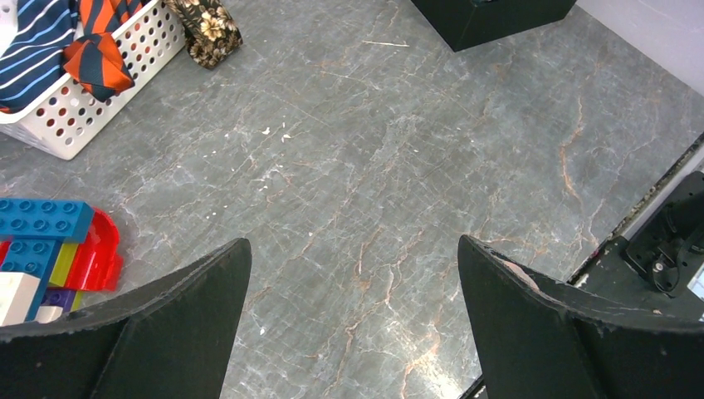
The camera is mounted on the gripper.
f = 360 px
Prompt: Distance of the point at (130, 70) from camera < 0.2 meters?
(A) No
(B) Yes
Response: A

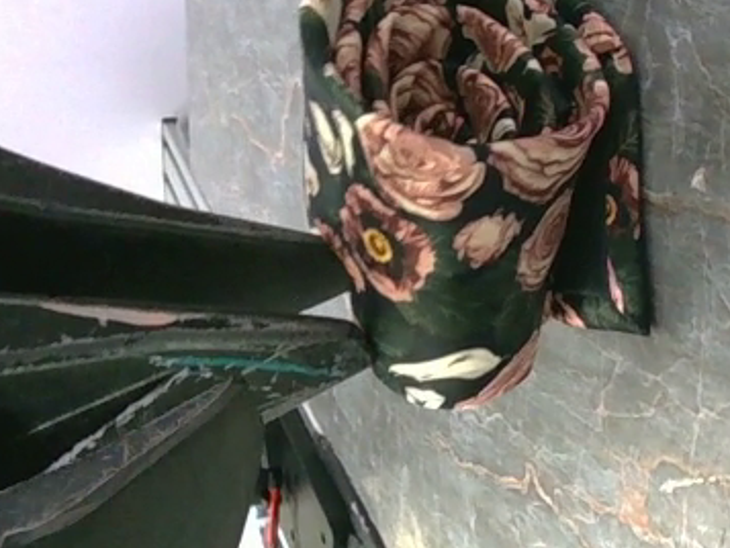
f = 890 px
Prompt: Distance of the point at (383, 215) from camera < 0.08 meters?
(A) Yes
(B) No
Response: B

